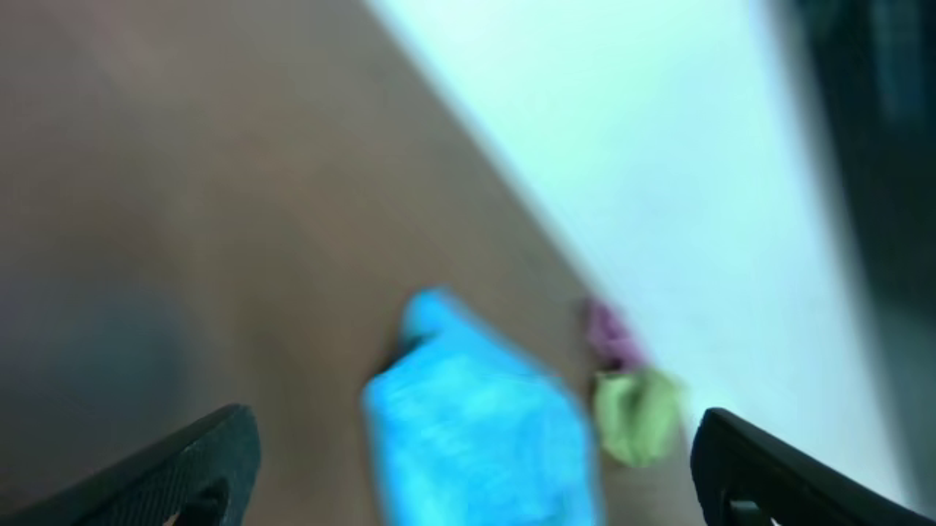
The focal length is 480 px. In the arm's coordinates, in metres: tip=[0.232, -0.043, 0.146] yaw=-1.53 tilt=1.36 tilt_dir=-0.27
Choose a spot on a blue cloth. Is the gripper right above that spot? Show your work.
Blue cloth: at (476, 422)
Spot straight below the gripper: below the picture
Gap right in the picture ≈ 0.228 m
Gap up in the picture ≈ 0.125 m
Picture right, in the arm's axes = (cos(yaw), sin(yaw)) = (cos(-1.53), sin(-1.53)) = (0.041, -0.999)
Picture up, in the arm's axes = (-sin(yaw), cos(yaw)) = (0.999, 0.041)
Move = gap right × picture right + gap up × picture up = 0.228 × (0.041, -0.999) + 0.125 × (0.999, 0.041) = (0.134, -0.223) m
Goal = tip + move = (0.232, -0.043) + (0.134, -0.223) = (0.366, -0.266) m
Distance to move = √(0.134² + (-0.223)²) = 0.260 m
Lined up (within 0.02 m)? 0.260 ≥ 0.02, so no
